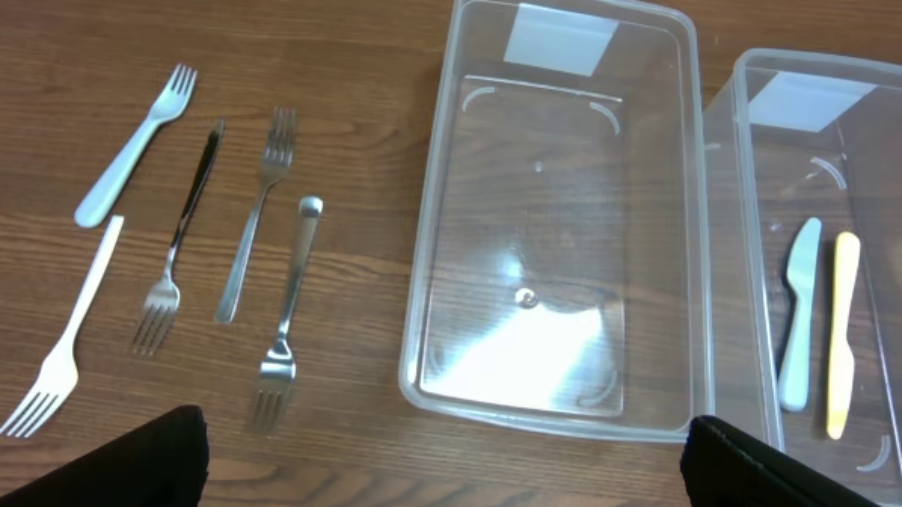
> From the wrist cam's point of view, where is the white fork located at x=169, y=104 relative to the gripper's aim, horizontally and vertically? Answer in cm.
24.1 cm left and 0.7 cm up in the gripper's frame.
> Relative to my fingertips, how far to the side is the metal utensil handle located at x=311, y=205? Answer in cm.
Maybe 11.3 cm left.
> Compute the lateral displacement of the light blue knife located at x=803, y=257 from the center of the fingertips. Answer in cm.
30.3 cm right, more or less.
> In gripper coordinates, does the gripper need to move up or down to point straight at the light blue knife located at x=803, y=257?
In the tool frame, pointing straight at the light blue knife located at x=803, y=257 requires the gripper to move down.
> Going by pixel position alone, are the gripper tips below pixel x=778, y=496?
No.
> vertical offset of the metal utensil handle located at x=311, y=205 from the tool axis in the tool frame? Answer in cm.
The up/down move of the end effector in its own frame that lines it up with the metal utensil handle located at x=311, y=205 is 6.7 cm down.
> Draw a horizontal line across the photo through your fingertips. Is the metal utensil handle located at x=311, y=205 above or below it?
In the photo, the metal utensil handle located at x=311, y=205 is above the fingertips.
